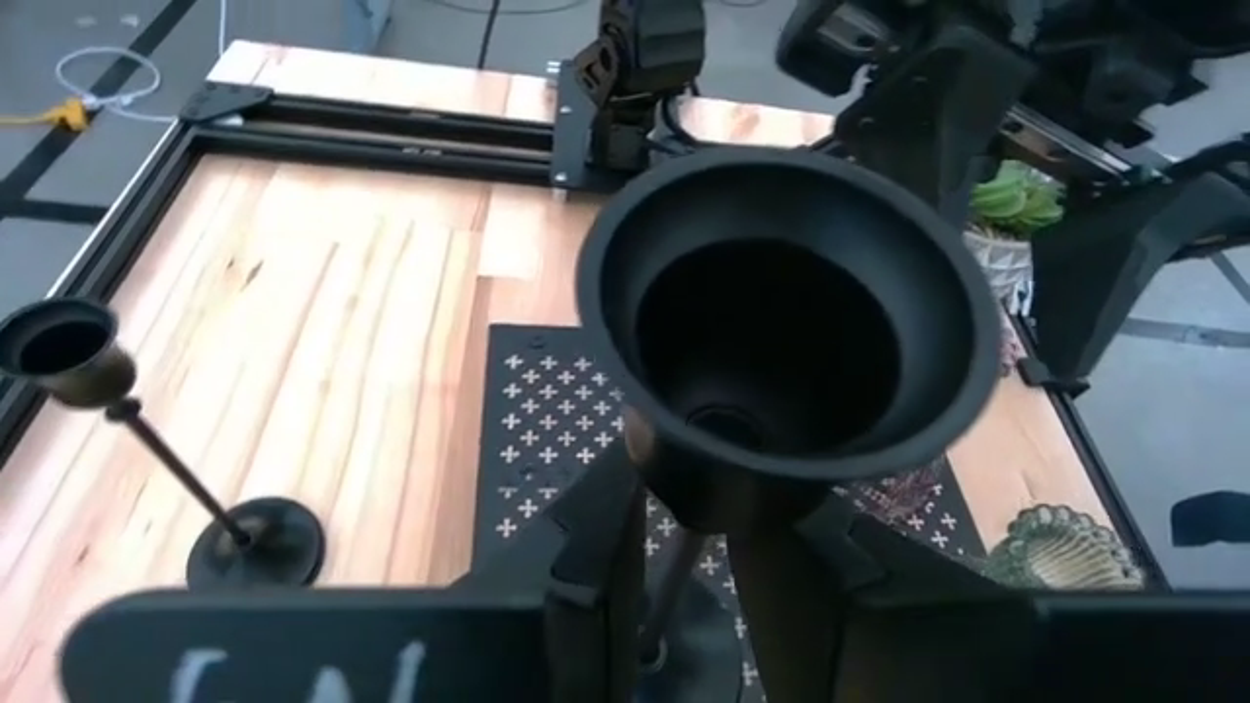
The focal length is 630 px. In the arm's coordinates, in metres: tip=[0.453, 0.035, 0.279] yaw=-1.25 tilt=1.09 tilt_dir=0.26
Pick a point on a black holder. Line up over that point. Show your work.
Black holder: at (258, 547)
Going straight down, the gripper lands at: (688, 468)
Gap right in the picture: about -0.186 m
Gap up in the picture: about 0.094 m, ignoring height (the point only appears below the landing spot because of the viewpoint)
Picture right, in the arm's axes = (cos(yaw), sin(yaw)) = (cos(-1.25), sin(-1.25)) = (0.315, -0.949)
Picture up, in the arm's axes = (-sin(yaw), cos(yaw)) = (0.949, 0.315)
Move = gap right * picture right + gap up * picture up = -0.186 * (0.315, -0.949) + 0.094 * (0.949, 0.315) = (0.031, 0.206) m
New position = tip + move = (0.453, 0.035) + (0.031, 0.206) = (0.484, 0.241) m
Length of the move = sqrt(0.031^2 + 0.206^2) = 0.208 m
Lined up to begin with (within 0.02 m)? 0.208 >= 0.02, so no
